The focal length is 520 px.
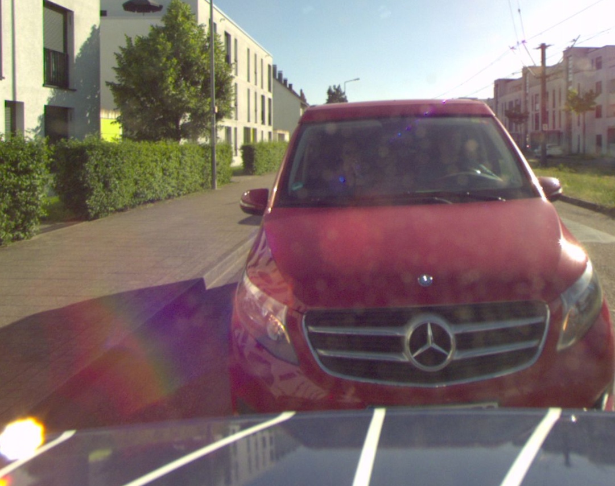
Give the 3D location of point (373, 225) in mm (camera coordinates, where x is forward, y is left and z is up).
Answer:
(2946, -397, 101)

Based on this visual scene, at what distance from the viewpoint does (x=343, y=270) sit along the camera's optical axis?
251cm

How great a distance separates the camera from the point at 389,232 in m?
2.90

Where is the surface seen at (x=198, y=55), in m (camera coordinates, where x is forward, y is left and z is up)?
(16.75, 3.45, 6.11)

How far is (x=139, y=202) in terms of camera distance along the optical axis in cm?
1245

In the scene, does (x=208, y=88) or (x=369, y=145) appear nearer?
(x=369, y=145)

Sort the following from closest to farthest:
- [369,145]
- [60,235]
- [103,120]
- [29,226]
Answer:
[369,145] → [29,226] → [60,235] → [103,120]

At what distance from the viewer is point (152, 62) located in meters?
16.5

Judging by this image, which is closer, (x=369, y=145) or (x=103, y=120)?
(x=369, y=145)

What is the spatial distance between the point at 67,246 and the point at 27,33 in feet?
26.5

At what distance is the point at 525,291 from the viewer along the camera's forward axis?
7.36ft

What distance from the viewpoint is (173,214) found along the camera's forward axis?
11982mm

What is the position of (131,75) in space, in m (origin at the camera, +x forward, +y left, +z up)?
(17.84, 5.81, 5.72)

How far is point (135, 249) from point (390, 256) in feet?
21.7

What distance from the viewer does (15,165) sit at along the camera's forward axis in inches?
313

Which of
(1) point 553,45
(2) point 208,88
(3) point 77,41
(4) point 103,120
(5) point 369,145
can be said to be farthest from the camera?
(1) point 553,45

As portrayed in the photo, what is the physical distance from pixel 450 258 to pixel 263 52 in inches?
1591

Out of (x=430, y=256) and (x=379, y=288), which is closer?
(x=379, y=288)

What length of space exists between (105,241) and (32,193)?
1.32 metres

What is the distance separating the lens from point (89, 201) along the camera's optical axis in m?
10.2

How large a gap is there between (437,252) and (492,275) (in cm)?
29

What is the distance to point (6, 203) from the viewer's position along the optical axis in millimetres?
8008

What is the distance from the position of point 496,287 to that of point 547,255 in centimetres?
46
